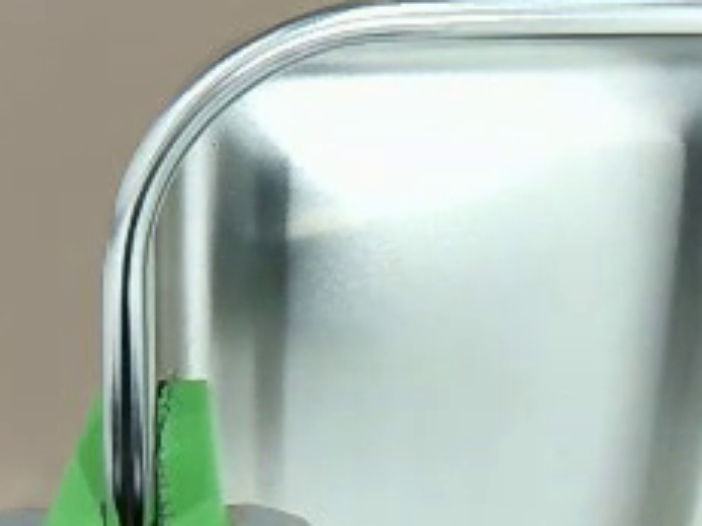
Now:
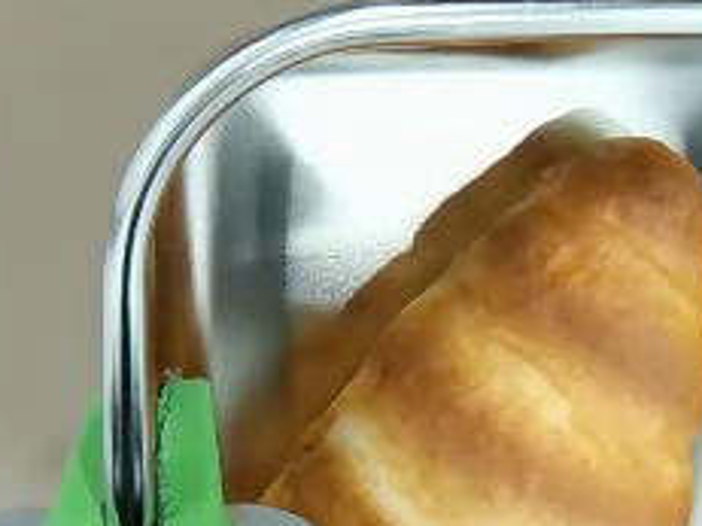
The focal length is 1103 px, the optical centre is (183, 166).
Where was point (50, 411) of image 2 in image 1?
[47, 418]
